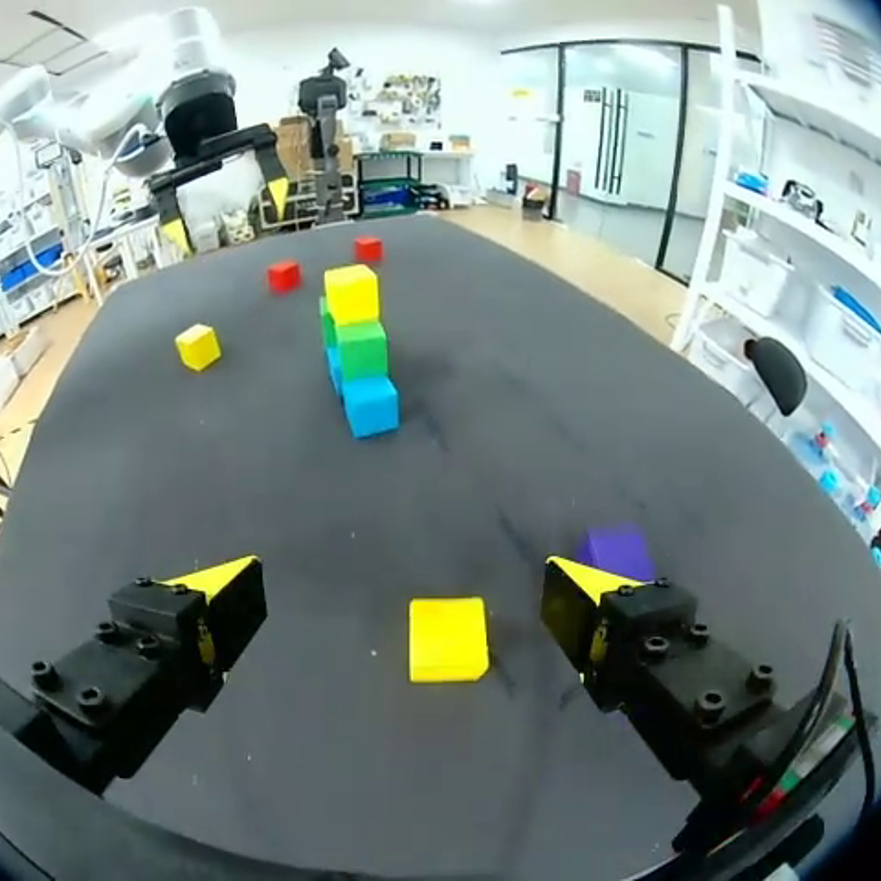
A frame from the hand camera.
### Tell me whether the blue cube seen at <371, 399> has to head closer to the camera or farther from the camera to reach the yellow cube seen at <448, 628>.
closer

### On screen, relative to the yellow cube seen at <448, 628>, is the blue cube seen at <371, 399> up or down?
up

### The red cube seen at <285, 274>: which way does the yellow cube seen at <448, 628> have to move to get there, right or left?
left

